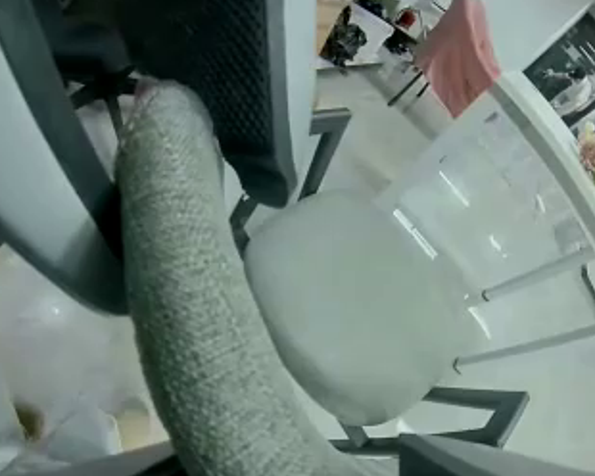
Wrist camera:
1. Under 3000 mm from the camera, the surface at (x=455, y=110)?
yep
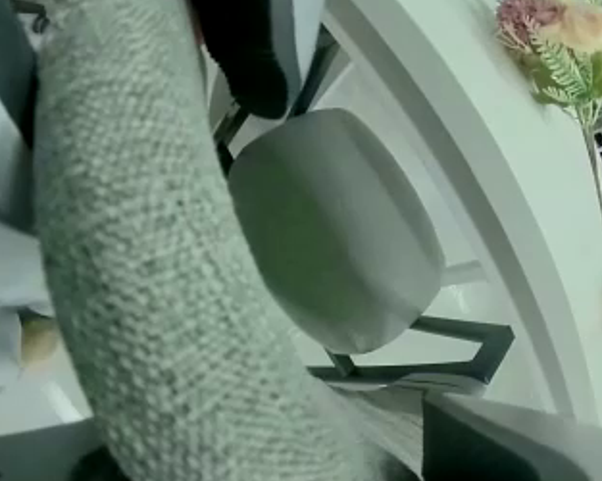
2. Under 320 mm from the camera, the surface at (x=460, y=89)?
yep
